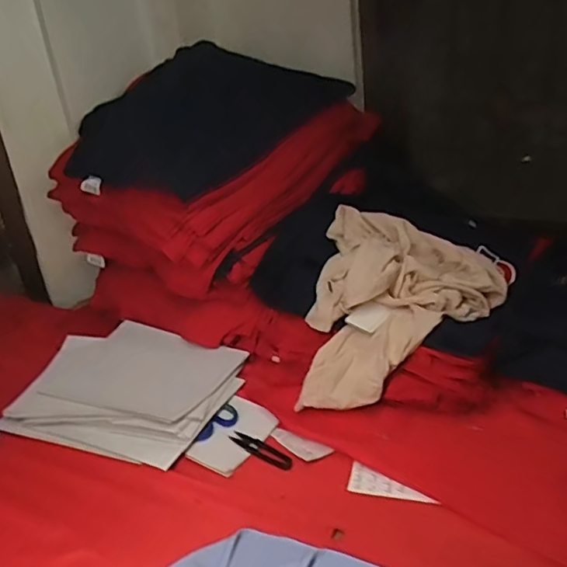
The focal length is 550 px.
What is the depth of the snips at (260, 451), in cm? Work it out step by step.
Endpoints: (229, 436), (291, 467)
Real size ≈ 9.1 cm
Size in the image = √((291 − 229)² + (467 − 436)²) = 69 px
Depth = focal length × real size / size in the image = 550 × 9.1 / 69 = 72.5 cm
